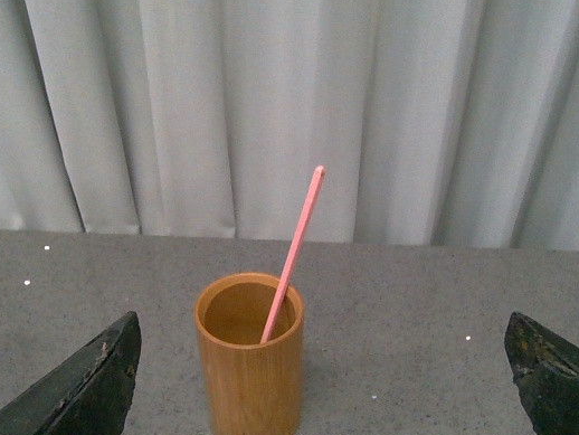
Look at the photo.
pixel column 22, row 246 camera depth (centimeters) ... 61
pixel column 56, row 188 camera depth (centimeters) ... 61
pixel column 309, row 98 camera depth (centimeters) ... 54
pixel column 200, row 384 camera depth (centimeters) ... 42
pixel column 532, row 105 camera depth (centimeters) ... 56
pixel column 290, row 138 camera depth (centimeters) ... 57
